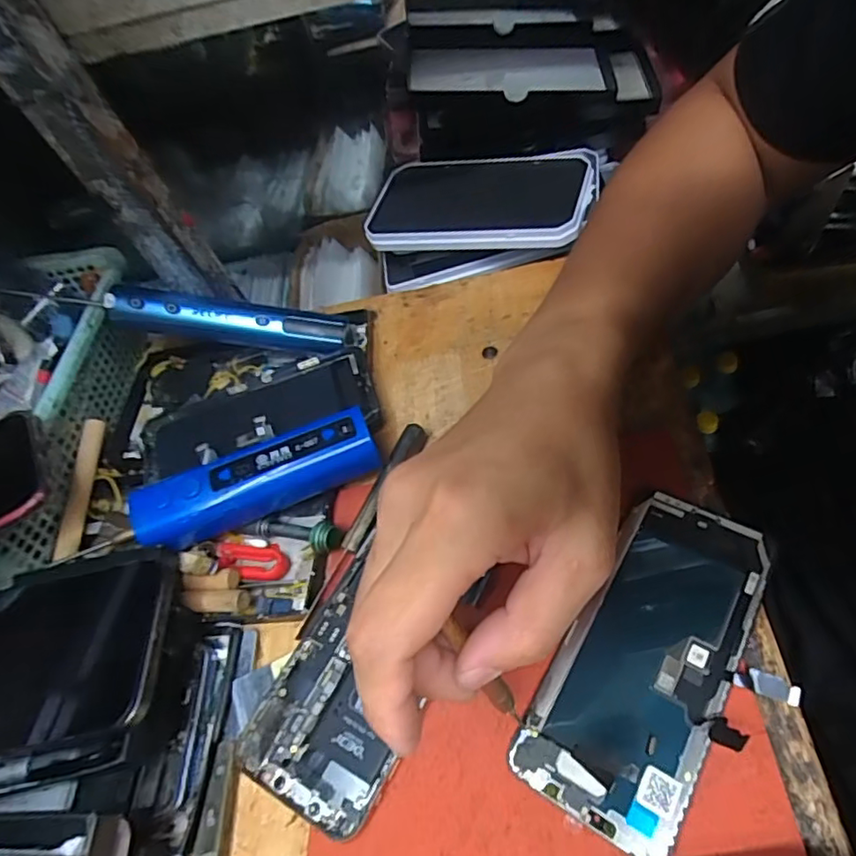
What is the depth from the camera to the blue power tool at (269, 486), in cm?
32.2
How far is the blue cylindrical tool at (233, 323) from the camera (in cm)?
40.1
